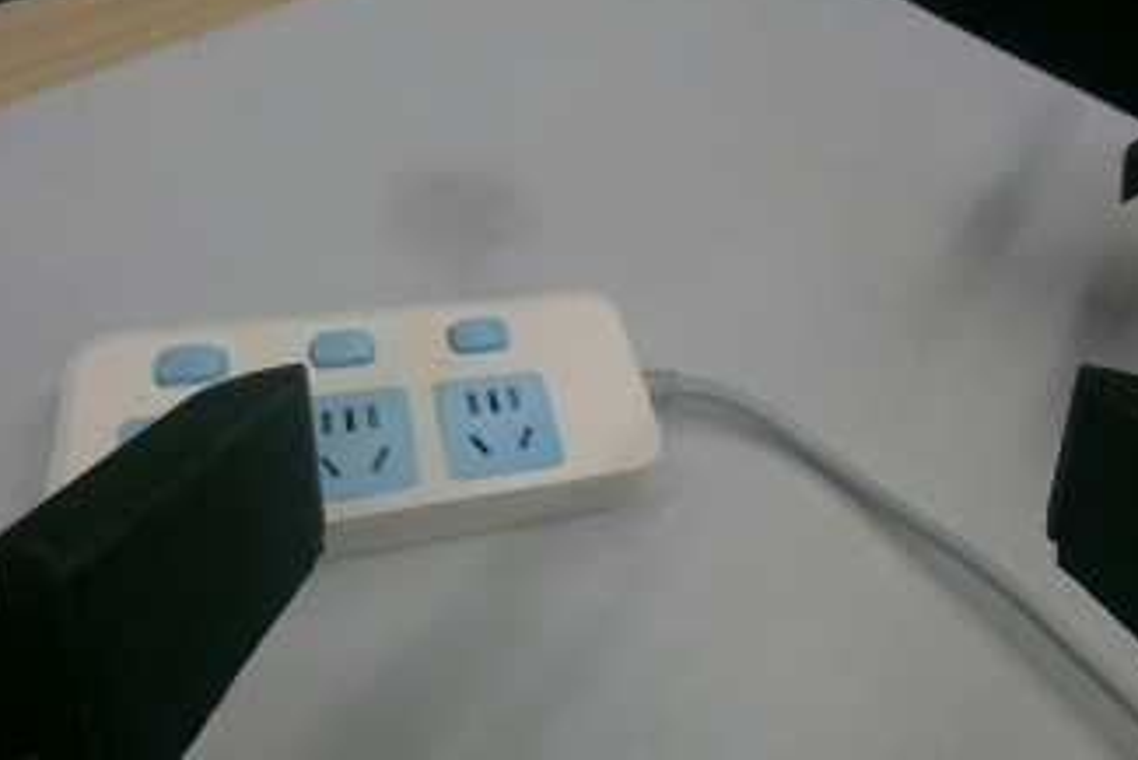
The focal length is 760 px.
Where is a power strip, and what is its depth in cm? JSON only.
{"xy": [484, 429], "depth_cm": 22.6}
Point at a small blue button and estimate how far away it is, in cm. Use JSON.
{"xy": [341, 348], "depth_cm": 23.0}
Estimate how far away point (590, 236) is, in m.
0.325
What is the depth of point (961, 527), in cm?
27.5
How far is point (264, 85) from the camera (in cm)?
33.9
